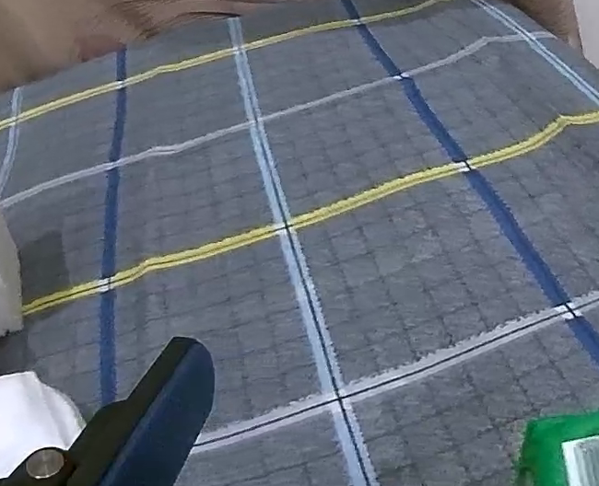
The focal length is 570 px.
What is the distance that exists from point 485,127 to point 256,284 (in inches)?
6.35

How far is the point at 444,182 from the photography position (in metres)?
0.293

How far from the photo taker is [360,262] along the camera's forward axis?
0.269 metres

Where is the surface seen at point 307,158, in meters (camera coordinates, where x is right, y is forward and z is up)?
(0.004, 0.335, 0.050)

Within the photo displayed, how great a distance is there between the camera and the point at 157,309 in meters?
0.278

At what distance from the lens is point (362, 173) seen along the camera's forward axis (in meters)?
0.313

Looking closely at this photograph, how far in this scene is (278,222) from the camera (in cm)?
30.3

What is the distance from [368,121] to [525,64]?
0.382ft

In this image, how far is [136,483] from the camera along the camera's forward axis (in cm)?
8.2

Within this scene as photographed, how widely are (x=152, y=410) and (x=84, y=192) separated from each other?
30.1 cm

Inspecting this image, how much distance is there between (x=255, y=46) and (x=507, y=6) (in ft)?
0.700

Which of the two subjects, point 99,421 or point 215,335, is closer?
point 99,421

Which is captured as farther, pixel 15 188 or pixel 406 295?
pixel 15 188

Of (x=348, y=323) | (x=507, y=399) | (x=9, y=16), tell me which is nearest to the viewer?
(x=507, y=399)

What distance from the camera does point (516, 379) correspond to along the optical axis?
0.205 meters

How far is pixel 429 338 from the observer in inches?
9.05

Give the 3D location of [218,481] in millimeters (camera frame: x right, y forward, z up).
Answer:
(-35, 207, -93)

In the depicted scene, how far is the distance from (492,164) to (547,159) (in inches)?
1.21

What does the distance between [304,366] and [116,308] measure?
0.361ft

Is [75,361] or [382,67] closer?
[75,361]

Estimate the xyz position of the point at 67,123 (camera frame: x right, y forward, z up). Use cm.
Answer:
(-19.1, 42.6, 9.0)

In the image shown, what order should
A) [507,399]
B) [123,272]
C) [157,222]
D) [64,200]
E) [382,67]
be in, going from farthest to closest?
1. [382,67]
2. [64,200]
3. [157,222]
4. [123,272]
5. [507,399]

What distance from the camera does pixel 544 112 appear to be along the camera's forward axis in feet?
1.010
